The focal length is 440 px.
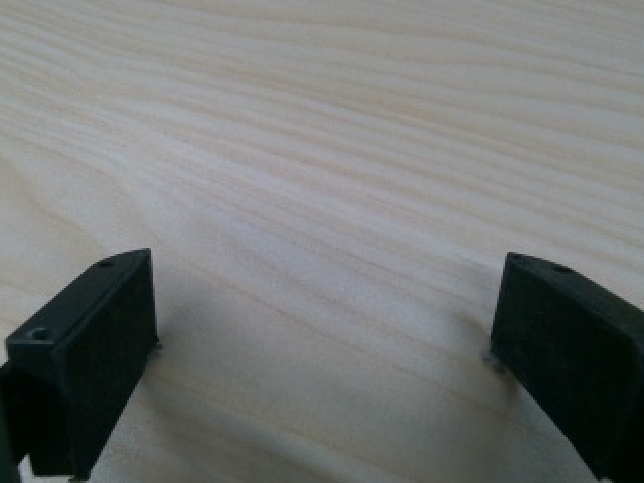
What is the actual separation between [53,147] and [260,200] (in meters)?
0.065

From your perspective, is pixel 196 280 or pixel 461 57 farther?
pixel 461 57

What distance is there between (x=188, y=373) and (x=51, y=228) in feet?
0.182

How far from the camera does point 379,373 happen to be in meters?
0.099

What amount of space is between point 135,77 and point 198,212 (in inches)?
2.35

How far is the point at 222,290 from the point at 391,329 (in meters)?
0.041

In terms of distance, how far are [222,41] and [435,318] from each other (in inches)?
4.65

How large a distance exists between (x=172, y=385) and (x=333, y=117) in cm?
9.0

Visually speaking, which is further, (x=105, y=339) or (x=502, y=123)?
(x=502, y=123)

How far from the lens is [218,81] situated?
14.2cm

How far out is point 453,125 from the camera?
0.457 ft

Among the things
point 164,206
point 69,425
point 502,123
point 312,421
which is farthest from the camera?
point 502,123

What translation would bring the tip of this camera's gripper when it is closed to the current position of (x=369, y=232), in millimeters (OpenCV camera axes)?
(14, -9, 5)

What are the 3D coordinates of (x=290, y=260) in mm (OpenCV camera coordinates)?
(-8, 5, 111)

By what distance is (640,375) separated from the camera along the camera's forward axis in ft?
0.202

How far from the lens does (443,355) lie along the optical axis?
0.103 m

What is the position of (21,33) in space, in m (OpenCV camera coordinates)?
(-0.109, -0.075, 0.148)

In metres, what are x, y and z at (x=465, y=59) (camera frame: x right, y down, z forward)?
(0.049, -0.063, 0.156)

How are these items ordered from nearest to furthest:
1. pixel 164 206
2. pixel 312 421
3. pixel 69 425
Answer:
pixel 69 425, pixel 312 421, pixel 164 206

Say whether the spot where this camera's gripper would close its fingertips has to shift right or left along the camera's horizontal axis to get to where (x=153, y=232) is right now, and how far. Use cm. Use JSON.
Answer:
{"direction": "left", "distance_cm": 4.3}

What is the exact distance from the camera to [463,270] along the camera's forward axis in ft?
0.375

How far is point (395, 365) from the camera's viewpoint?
0.101 m

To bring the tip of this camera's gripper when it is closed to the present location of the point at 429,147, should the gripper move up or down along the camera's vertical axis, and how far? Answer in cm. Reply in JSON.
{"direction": "up", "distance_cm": 3.5}

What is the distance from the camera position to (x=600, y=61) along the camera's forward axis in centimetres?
16.0

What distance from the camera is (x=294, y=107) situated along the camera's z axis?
0.454 feet

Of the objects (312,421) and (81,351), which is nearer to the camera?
(81,351)

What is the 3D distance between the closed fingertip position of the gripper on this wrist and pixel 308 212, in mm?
16
